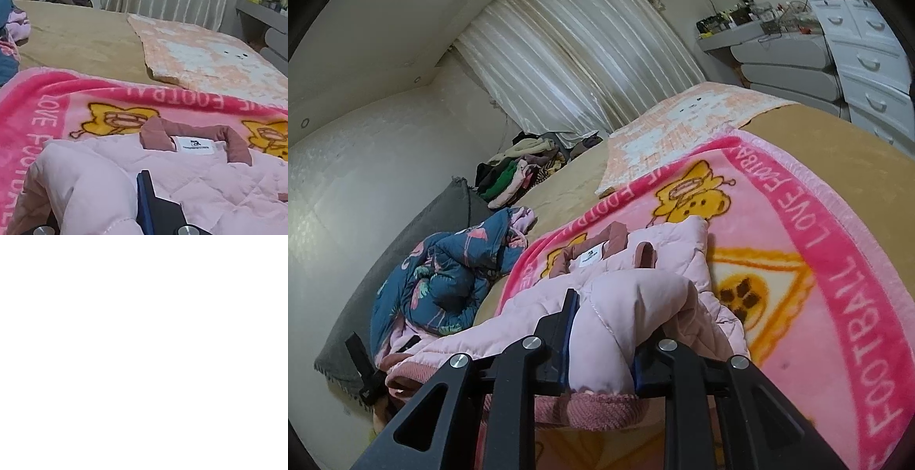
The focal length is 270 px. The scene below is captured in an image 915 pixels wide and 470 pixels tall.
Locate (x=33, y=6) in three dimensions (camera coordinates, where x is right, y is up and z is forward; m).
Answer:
(-0.621, 0.638, 1.377)

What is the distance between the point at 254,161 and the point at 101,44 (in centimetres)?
74.3

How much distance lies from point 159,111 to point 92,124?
176mm

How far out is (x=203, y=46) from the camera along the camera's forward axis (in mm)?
1321

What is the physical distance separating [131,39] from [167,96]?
56.7 centimetres

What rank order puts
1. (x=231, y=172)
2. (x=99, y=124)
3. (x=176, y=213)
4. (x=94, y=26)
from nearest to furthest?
(x=176, y=213)
(x=231, y=172)
(x=99, y=124)
(x=94, y=26)

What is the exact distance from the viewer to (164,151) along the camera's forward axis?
43.0 centimetres

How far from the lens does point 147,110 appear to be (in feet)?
2.14

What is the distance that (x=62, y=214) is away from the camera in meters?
0.08

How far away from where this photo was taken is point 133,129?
58.2 cm

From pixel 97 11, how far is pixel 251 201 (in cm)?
141.4

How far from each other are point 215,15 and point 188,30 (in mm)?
1410

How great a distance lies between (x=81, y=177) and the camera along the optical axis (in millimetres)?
94

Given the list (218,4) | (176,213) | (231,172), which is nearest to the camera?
(176,213)

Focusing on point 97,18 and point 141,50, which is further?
point 97,18

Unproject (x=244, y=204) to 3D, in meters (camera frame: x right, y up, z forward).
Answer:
(0.146, -0.123, 0.359)

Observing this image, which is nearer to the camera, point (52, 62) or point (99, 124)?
point (99, 124)

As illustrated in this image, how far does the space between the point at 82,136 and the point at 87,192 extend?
17.58 inches

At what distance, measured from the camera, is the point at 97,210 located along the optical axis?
0.271 ft

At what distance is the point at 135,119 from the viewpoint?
611 mm

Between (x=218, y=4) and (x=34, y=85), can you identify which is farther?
(x=218, y=4)

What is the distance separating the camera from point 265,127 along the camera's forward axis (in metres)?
0.71

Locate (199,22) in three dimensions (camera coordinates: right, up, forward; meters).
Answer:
(0.616, 1.016, 2.773)
